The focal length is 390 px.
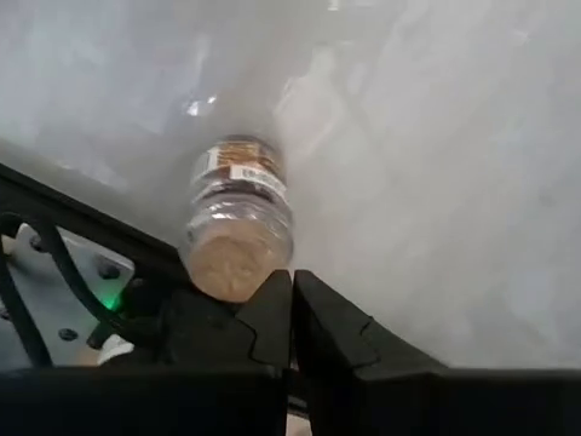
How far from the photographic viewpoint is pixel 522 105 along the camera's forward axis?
16.5cm

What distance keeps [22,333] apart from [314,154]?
153 millimetres

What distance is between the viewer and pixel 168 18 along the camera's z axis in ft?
0.434

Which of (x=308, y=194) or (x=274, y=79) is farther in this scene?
(x=308, y=194)

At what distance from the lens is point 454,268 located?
0.717ft

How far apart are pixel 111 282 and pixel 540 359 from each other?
281 millimetres

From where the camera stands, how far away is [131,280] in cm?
17.2

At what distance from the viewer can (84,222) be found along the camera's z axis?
6.53 inches

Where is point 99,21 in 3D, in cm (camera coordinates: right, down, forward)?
(-6.6, -6.8, 13.0)

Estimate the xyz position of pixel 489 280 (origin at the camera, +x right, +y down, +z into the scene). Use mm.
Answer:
(110, 35, 227)

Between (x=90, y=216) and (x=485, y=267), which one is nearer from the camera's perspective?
(x=90, y=216)

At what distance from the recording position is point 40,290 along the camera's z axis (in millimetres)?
170

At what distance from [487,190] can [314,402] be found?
0.484 feet

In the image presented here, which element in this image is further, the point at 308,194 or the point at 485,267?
the point at 485,267

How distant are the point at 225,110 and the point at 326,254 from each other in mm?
91

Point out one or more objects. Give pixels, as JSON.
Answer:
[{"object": "small clear jar", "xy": [237, 212]}]

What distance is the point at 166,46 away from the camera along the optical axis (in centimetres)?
13.8

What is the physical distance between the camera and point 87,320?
0.595ft
